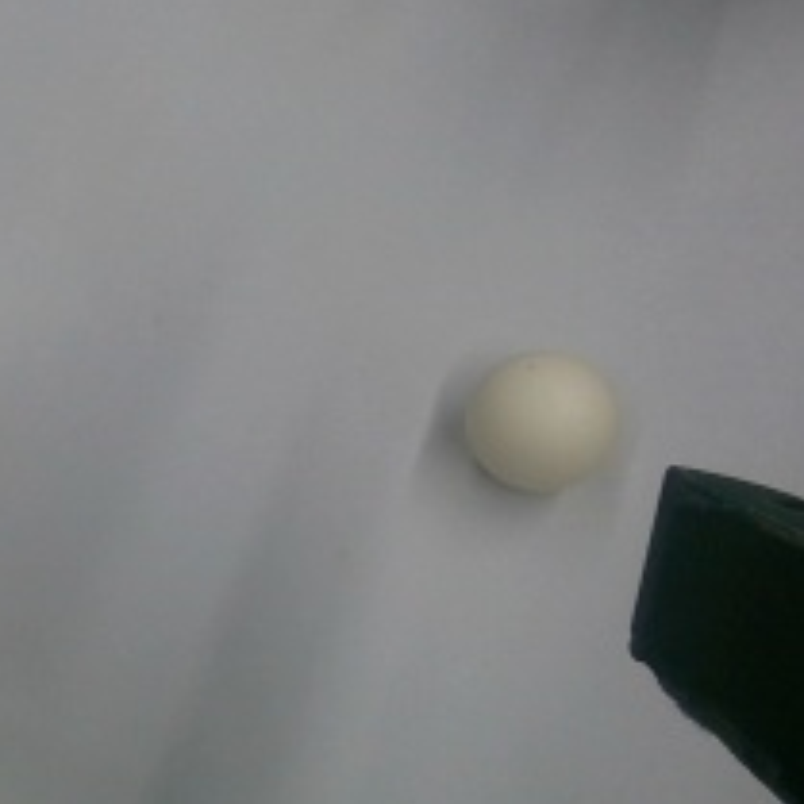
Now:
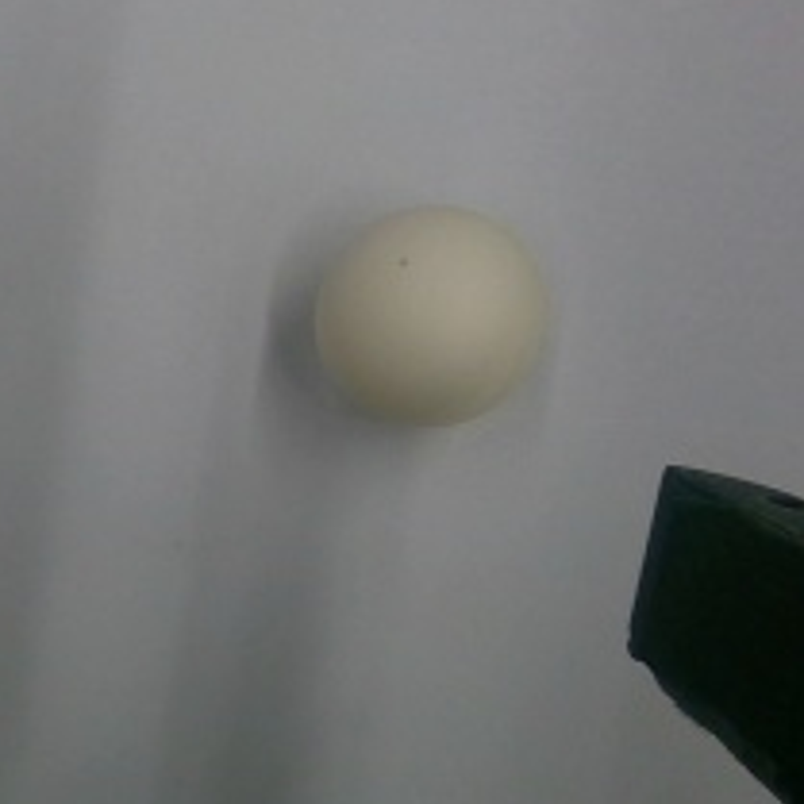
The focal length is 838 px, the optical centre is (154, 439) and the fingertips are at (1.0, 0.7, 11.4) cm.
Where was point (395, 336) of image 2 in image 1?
[515, 417]
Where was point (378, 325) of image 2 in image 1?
[503, 410]
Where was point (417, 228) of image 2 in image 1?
[536, 357]
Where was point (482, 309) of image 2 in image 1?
[576, 410]
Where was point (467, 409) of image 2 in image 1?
[561, 476]
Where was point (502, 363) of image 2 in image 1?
[589, 451]
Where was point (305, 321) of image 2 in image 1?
[458, 424]
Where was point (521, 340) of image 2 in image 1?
[602, 437]
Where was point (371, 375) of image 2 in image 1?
[498, 453]
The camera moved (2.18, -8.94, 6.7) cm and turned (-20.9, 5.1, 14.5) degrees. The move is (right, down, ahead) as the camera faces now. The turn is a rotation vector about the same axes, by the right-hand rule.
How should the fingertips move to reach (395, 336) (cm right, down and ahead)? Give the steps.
Match in image 1: (515, 417)
Lens distortion: small
With the camera's turn undone = (515, 417) rotated by (20.9, -5.1, -14.5) degrees = (402, 13)
Parallax in y = 13 - 336 = -323 px
Pixels from centre = 13 - 439 = -426 px
Depth = (focal length * move down - pixels from centre * move ahead) / parallax = (838 * (-8.94) - (-426) * 6.7) / (-323) = (-7491.72 - (-2854.2)) / (-323) = -4637.52 / (-323) = 14.4 cm
Right of the camera = (x - centre x) * depth / focal length = (395 - 154) * 14.4 / 838 = 4.1 cm
Down from the camera = (y - centre y) * depth / focal length = (336 - 439) * 14.4 / 838 = -1.8 cm
Offset = (right, down, depth) - fingertips = (4.1, -1.8, 14.4) - (1.0, 0.7, 11.4) = (3.1, -2.5, 3.0) cm
Between the fingers? no
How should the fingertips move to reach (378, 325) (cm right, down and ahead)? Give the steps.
Match in image 1: (503, 410)
Lens distortion: small
With the camera's turn undone = (503, 410) rotated by (20.9, -5.1, -14.5) degrees = (389, 8)
Parallax in y = 8 - 325 = -317 px
Pixels from centre = 8 - 439 = -431 px
Depth = (focal length * move down - pixels from centre * move ahead) / parallax = (838 * (-8.94) - (-431) * 6.7) / (-317) = (-7491.72 - (-2887.7)) / (-317) = -4604.02 / (-317) = 14.5 cm
Right of the camera = (x - centre x) * depth / focal length = (378 - 154) * 14.5 / 838 = 3.9 cm
Down from the camera = (y - centre y) * depth / focal length = (325 - 439) * 14.5 / 838 = -2.0 cm
Offset = (right, down, depth) - fingertips = (3.9, -2.0, 14.5) - (1.0, 0.7, 11.4) = (2.9, -2.7, 3.1) cm
Between the fingers? no
